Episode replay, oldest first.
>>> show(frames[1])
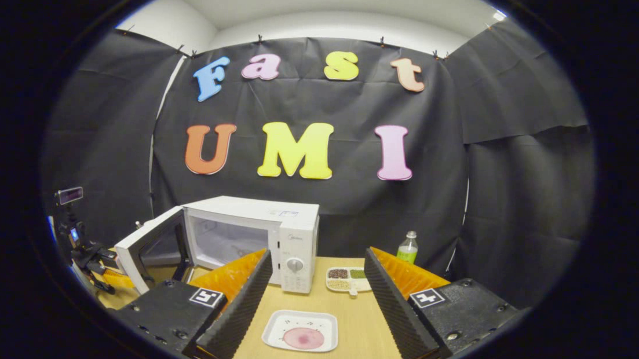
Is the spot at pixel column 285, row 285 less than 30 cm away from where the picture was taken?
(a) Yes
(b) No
(b) No

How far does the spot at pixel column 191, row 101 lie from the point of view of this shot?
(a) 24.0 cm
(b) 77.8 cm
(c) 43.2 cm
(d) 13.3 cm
(b) 77.8 cm

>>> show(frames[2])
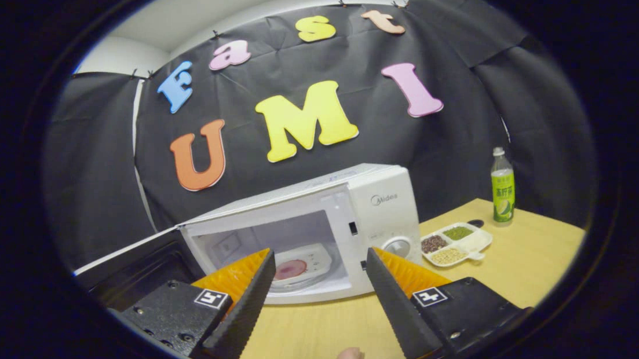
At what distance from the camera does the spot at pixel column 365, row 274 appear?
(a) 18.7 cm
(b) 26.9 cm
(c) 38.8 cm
(b) 26.9 cm

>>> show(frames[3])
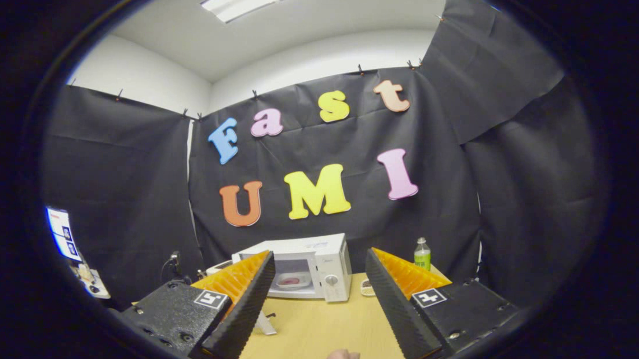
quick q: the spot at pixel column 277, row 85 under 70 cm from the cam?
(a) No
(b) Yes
(a) No

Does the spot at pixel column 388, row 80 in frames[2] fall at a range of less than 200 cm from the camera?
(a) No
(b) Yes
(b) Yes

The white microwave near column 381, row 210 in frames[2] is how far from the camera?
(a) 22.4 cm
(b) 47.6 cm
(a) 22.4 cm

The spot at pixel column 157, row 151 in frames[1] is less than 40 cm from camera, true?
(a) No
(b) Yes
(a) No

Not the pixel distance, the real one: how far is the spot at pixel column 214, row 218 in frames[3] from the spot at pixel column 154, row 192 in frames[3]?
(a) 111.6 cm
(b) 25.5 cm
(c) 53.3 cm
(c) 53.3 cm

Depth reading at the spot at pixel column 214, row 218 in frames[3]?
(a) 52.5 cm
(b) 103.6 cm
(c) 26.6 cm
(b) 103.6 cm

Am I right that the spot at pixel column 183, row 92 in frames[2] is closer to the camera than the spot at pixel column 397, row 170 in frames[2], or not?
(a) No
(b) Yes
(a) No

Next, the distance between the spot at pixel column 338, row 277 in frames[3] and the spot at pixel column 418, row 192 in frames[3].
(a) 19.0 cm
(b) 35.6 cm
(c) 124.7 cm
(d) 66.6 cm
(d) 66.6 cm

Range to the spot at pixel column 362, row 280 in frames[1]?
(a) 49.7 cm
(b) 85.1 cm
(a) 49.7 cm

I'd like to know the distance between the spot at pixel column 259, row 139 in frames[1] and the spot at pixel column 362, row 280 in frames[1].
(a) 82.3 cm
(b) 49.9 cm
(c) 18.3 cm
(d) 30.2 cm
(a) 82.3 cm

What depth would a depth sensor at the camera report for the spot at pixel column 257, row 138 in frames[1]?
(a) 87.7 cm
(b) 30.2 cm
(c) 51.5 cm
(a) 87.7 cm

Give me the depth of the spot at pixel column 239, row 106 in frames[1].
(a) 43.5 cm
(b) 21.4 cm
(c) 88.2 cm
(c) 88.2 cm

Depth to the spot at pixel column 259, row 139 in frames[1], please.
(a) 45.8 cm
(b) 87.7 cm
(b) 87.7 cm

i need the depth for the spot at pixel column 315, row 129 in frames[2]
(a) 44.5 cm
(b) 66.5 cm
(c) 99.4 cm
(b) 66.5 cm

